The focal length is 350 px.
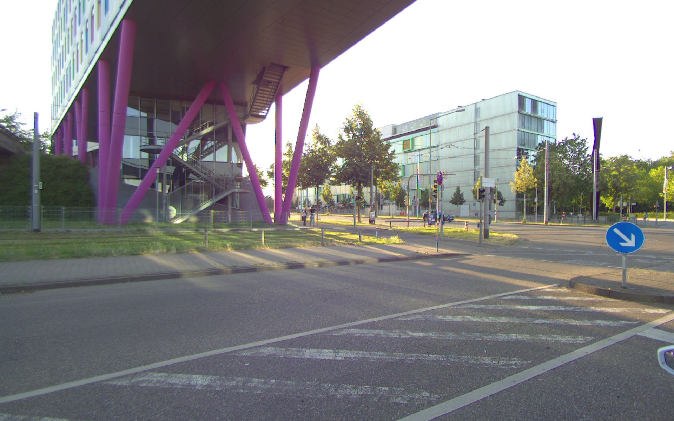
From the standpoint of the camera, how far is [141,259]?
968 centimetres

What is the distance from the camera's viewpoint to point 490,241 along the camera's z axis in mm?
18630

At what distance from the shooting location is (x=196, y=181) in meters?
30.9

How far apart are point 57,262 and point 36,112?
552 inches

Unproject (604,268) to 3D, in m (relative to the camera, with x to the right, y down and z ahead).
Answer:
(6.78, 1.36, 8.84)

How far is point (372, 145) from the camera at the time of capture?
37817 millimetres

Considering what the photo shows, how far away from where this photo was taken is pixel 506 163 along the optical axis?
75.2 metres

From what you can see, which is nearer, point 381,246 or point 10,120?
point 381,246

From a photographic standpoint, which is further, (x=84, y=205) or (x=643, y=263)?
(x=84, y=205)

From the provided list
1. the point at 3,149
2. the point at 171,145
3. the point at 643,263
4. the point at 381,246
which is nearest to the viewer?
the point at 643,263

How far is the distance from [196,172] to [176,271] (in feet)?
86.9

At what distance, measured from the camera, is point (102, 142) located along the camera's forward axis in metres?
25.6

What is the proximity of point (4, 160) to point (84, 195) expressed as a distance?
790cm

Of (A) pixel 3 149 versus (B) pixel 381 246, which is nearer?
(B) pixel 381 246

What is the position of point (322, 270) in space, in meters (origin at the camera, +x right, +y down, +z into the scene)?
(-0.47, 1.48, 9.21)

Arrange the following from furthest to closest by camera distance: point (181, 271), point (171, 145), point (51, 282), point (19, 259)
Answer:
point (171, 145) → point (19, 259) → point (181, 271) → point (51, 282)

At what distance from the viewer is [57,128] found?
47115mm

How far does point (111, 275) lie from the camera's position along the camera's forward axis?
7795mm

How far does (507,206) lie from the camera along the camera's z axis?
74992mm

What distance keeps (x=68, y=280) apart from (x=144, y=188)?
29366 mm

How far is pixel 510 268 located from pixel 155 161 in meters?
26.9

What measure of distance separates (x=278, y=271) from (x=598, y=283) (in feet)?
23.3

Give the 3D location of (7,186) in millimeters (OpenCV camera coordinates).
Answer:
(-26449, -2035, 27490)
